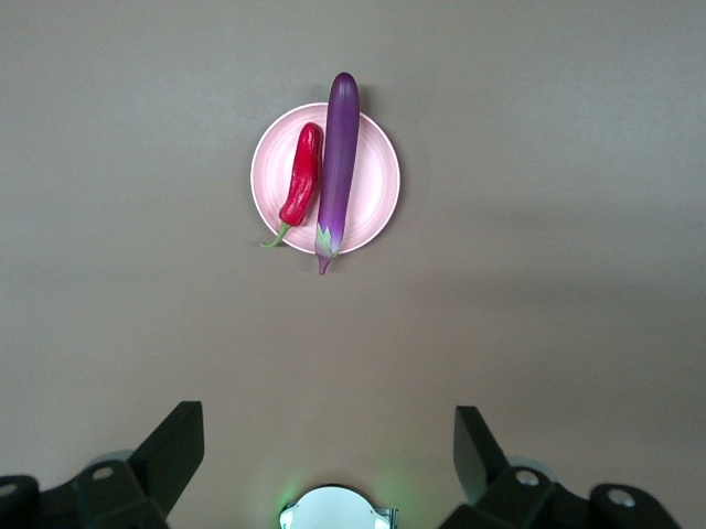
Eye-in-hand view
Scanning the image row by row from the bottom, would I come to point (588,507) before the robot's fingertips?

yes

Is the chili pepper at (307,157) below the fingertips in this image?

no

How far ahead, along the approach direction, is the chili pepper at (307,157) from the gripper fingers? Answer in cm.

about 39.4cm

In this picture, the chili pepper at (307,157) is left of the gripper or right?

left

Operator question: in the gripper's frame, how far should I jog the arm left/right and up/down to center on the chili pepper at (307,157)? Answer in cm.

left by 5.3cm; up by 17.1cm

